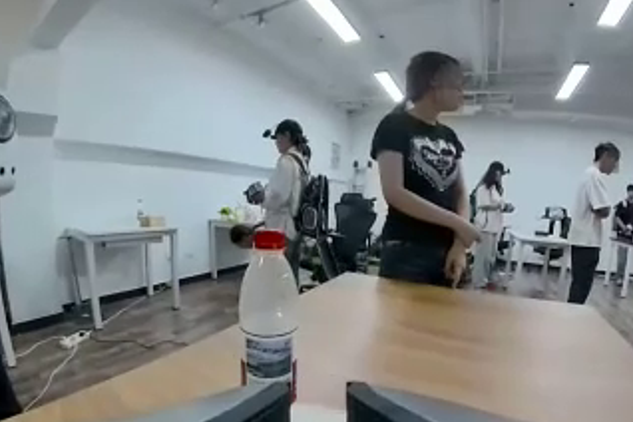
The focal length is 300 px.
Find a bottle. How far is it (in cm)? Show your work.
Pixel: (269, 295)
Edges: (239, 313), (295, 314)
Apparent size = √((295 − 239)² + (314 − 313)²) = 56 px
Physical size ≈ 5.6 cm
Depth = focal length × physical size ÷ apparent size = 300 × 5.6 ÷ 56 = 30.0 cm
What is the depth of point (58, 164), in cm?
191.4
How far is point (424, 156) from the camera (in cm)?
97.9
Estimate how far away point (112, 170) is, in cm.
231.8
